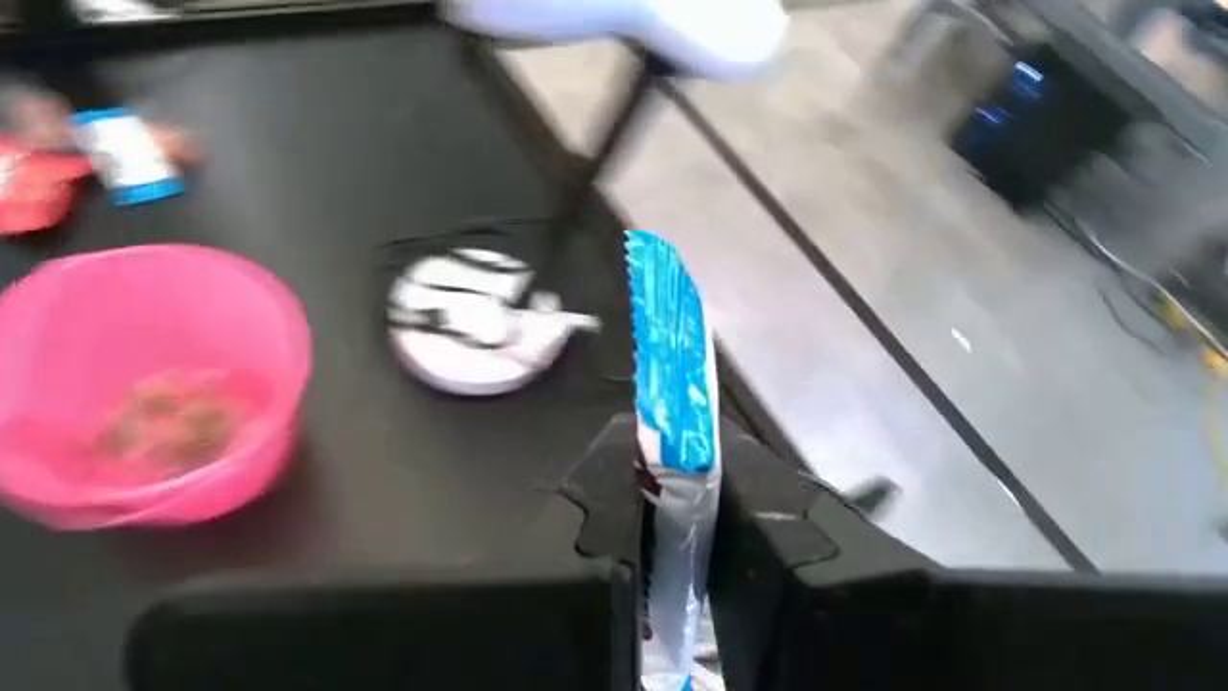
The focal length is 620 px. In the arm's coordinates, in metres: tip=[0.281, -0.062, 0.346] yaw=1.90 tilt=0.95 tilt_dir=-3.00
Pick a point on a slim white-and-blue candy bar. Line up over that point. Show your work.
Slim white-and-blue candy bar: at (670, 365)
Where the gripper would land: (488, 654)
Gap right in the picture ≈ -0.012 m (measured in the arm's xy plane; from this camera angle, the point appears right of the landing spot)
Gap up in the picture ≈ -0.003 m
Picture right, in the arm's axes = (cos(yaw), sin(yaw)) = (cos(1.90), sin(1.90)) = (-0.323, 0.946)
Picture up, in the arm's axes = (-sin(yaw), cos(yaw)) = (-0.946, -0.323)
Move = gap right × picture right + gap up × picture up = -0.012 × (-0.323, 0.946) + (-0.003) × (-0.946, -0.323) = (0.007, -0.010) m
Target = tip + move = (0.281, -0.062) + (0.007, -0.010) = (0.288, -0.072) m
Length of the move = √(0.007² + (-0.010)²) = 0.012 m
Lined up already (within 0.02 m)? 0.012 < 0.02, so yes
